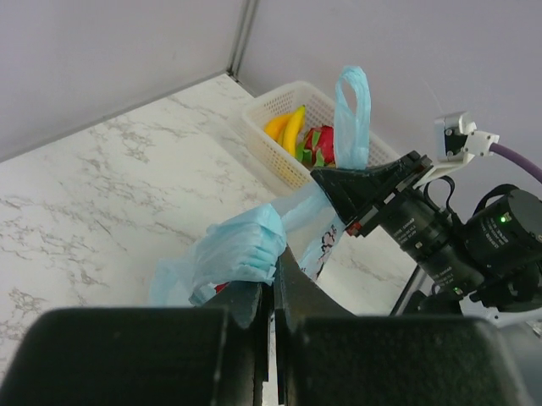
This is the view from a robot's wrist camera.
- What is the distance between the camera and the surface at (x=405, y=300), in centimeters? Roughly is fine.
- Somewhere near 70 centimeters.
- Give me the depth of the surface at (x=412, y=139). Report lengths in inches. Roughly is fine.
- Roughly 30 inches.
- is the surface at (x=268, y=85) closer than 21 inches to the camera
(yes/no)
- no
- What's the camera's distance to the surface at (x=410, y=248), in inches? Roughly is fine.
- It's 13 inches away.
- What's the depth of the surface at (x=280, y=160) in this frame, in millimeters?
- That's 708 millimeters.
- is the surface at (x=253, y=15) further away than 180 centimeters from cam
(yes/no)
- no
